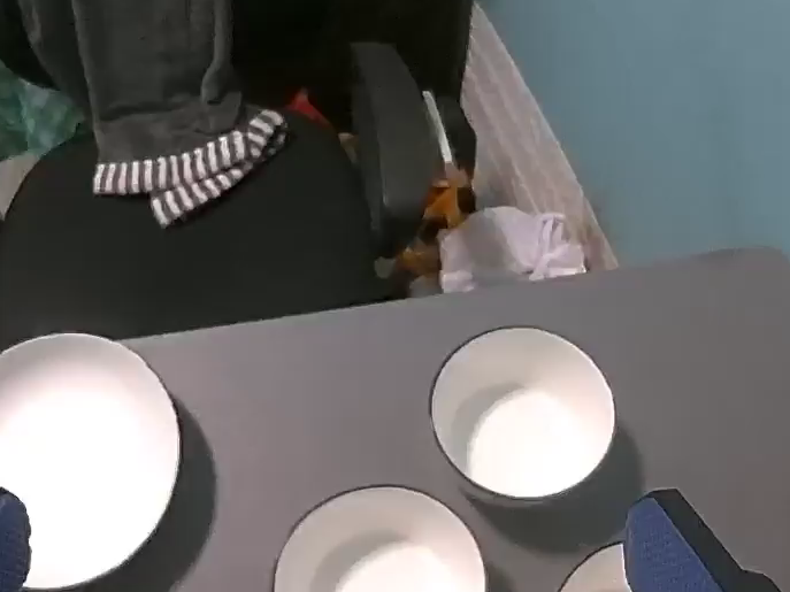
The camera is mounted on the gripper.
For grasp planning: is the width of the small bowl @ (x=521, y=406) less than 2 in? no
For a robot that picked up the small bowl @ (x=521, y=406), which way would it carry it to reach the plate @ (x=68, y=422), left or right in the frame? left
